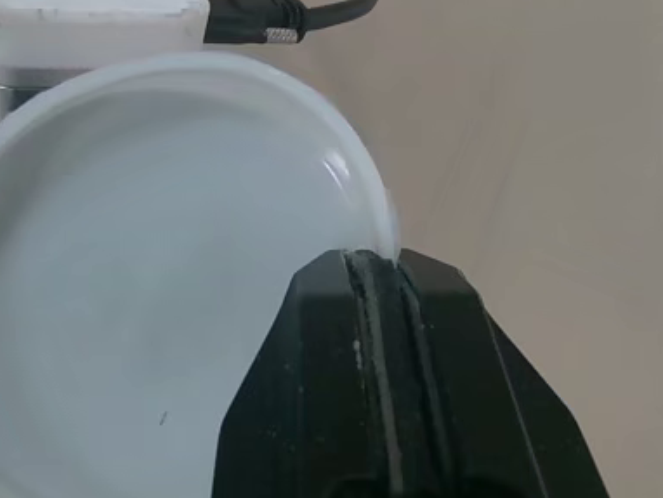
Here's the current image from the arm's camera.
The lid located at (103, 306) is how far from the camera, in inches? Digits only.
4.0

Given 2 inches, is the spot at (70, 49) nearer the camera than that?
no

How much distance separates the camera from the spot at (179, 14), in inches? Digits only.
5.7

